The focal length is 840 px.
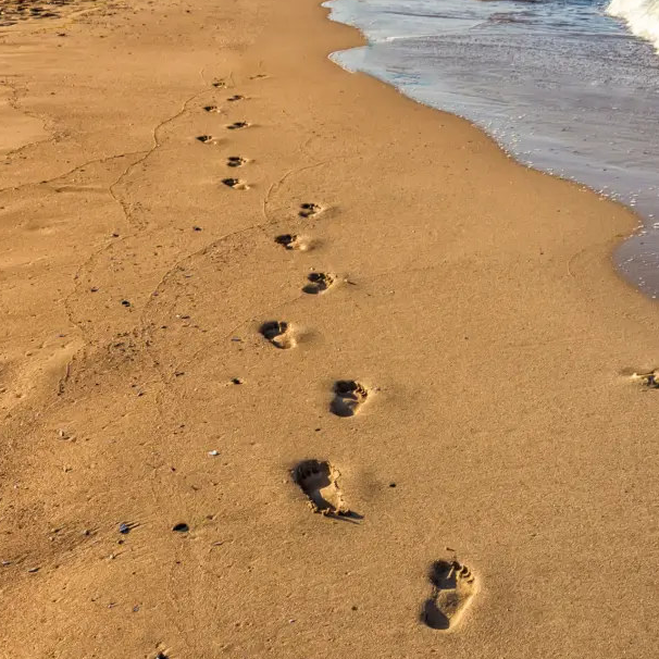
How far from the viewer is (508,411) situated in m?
3.56

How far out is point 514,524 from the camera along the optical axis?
2.97 meters

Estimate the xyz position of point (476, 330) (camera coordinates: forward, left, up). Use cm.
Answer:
(418, -74, 0)

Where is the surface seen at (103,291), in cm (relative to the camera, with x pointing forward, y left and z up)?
(448, 118, 19)

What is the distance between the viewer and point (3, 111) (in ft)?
23.7

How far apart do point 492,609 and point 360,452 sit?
0.91 meters

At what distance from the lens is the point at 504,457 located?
3289mm

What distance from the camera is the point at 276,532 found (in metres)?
2.94

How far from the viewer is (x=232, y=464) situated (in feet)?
10.7

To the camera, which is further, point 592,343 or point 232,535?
point 592,343

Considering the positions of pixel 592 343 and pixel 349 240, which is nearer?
pixel 592 343

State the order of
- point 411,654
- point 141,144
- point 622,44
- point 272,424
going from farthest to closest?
1. point 622,44
2. point 141,144
3. point 272,424
4. point 411,654

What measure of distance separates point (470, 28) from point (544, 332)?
8.31m

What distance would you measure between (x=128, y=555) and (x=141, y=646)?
0.39 meters

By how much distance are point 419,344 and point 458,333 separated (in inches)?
9.1

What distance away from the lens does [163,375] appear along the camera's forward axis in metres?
3.81

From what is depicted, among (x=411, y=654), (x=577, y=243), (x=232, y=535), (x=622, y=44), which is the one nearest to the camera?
(x=411, y=654)

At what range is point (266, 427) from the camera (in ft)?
11.4

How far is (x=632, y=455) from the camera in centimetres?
329

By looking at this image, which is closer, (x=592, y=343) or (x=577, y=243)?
(x=592, y=343)

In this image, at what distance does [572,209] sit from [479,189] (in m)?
0.68

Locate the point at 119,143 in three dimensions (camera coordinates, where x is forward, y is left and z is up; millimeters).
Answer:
(6641, 1613, 1430)

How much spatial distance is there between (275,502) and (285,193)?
10.2 feet
